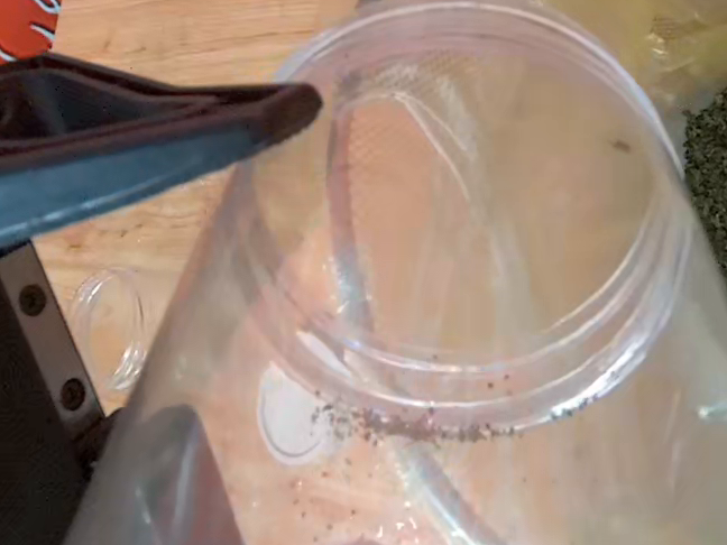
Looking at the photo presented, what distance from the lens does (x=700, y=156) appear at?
0.42 m

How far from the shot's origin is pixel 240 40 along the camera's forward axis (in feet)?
2.26

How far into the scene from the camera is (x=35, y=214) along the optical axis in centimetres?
11.1

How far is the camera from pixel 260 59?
67.0 centimetres

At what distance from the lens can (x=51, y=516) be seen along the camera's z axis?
0.516ft

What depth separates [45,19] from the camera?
35.60 inches

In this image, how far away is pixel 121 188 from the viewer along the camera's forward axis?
110 mm
